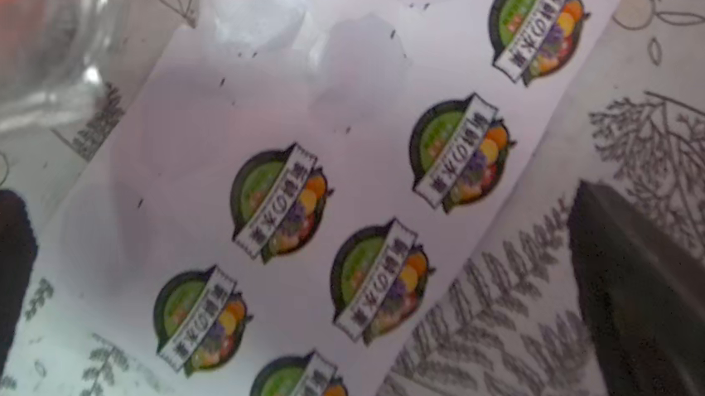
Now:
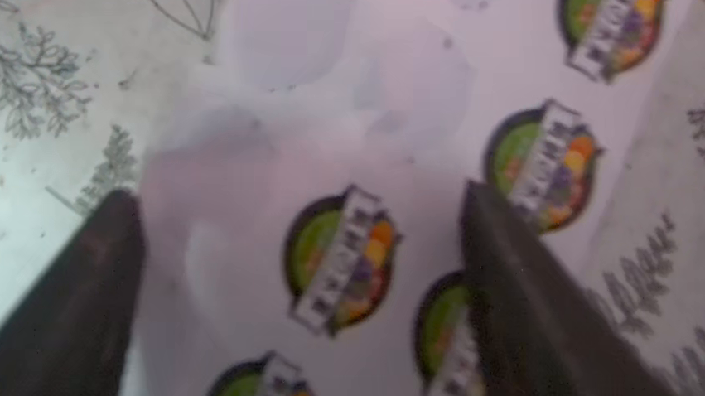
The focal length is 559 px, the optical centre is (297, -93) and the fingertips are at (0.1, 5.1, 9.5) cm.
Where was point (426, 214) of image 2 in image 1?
[355, 175]
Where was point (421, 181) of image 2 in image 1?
[354, 147]
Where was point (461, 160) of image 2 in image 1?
[392, 135]
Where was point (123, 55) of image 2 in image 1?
[117, 25]
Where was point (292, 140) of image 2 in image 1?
[250, 99]
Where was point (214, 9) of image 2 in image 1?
out of view
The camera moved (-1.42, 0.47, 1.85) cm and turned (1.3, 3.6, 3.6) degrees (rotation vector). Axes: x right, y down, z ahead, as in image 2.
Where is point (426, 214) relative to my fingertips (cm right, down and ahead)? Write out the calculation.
In image 1: (355, 175)
Lens distortion: small
Without the rotation = (355, 175) rotated by (-1.3, -3.6, -3.6) degrees = (337, 186)
Parallax in x = 337 - 426 = -89 px
Pixels from centre = 337 - 297 = 40 px
Depth = (focal length * move right - pixels from centre * move ahead) / parallax = (559 * (-1.42) - 40 * 1.85) / (-89) = (-793.78 - 74) / (-89) = -867.78 / (-89) = 9.8 cm
Right of the camera ~ 2.3 cm
Down from the camera ~ 5.0 cm
From the fingertips = (right, down, depth) - fingertips = (2.3, 5.0, 9.8) - (0.1, 5.1, 9.5) = (2.2, -0.1, 0.3) cm
Between the fingers? maybe
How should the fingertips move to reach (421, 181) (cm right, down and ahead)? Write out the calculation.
In image 1: (354, 147)
Lens distortion: small
Without the rotation = (354, 147) rotated by (-1.3, -3.6, -3.6) degrees = (335, 158)
Parallax in x = 335 - 421 = -86 px
Pixels from centre = 335 - 297 = 38 px
Depth = (focal length * move right - pixels from centre * move ahead) / parallax = (559 * (-1.42) - 38 * 1.85) / (-86) = (-793.78 - 70.3) / (-86) = -864.08 / (-86) = 10.0 cm
Right of the camera ~ 2.2 cm
Down from the camera ~ 4.6 cm
From the fingertips = (right, down, depth) - fingertips = (2.2, 4.6, 10.0) - (0.1, 5.1, 9.5) = (2.1, -0.5, 0.5) cm
Between the fingers? maybe
